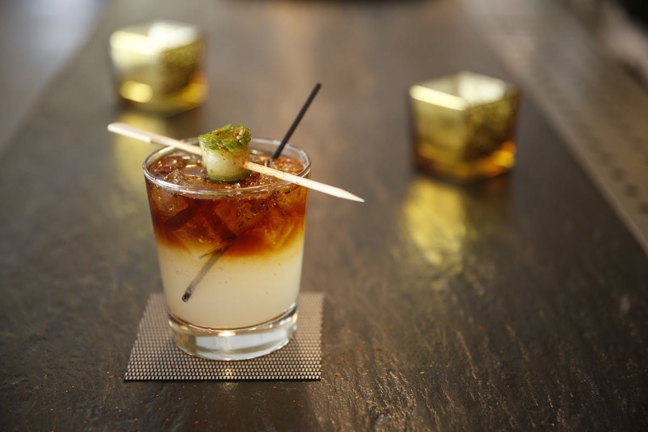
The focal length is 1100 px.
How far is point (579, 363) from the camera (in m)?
0.560
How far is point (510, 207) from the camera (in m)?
0.760
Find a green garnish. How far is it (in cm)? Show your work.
Position in the image: (226, 153)
Opposite edges: (221, 181), (230, 125)
Size in pixels = sqrt((230 - 221)^2 + (181 - 125)^2) = 57 px
True size ≈ 2.7 cm
Depth = focal length * true size / size in pixels = 1100 * 2.7 / 57 = 52.1 cm
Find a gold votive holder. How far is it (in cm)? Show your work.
Position in the image: (464, 126)
Opposite edges: (411, 102), (514, 146)
Size in pixels = sqrt((514 - 411)^2 + (146 - 102)^2) = 112 px
True size ≈ 8.3 cm
Depth = focal length * true size / size in pixels = 1100 * 8.3 / 112 = 81.5 cm
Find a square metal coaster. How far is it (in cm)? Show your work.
Position in the image: (186, 366)
Opposite edges: (132, 354), (320, 346)
Size in pixels = sqrt((320 - 132)^2 + (354 - 346)^2) = 188 px
True size ≈ 9.5 cm
Depth = focal length * true size / size in pixels = 1100 * 9.5 / 188 = 55.6 cm
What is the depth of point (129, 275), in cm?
64.6
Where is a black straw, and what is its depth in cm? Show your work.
Position in the image: (275, 156)
Opposite edges: (186, 299), (320, 84)
Size in pixels = sqrt((320 - 186)^2 + (299 - 84)^2) = 253 px
True size ≈ 12.4 cm
Depth = focal length * true size / size in pixels = 1100 * 12.4 / 253 = 53.9 cm
